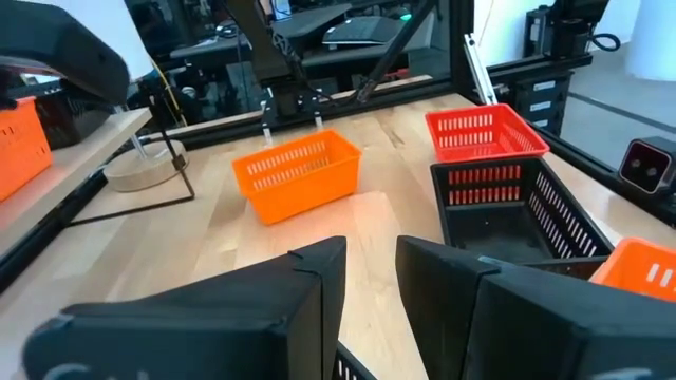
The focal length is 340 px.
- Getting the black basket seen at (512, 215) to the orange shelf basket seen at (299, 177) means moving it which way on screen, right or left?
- left
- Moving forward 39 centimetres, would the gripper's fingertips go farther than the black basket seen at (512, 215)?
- yep
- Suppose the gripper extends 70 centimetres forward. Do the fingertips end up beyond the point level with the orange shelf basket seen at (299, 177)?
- yep
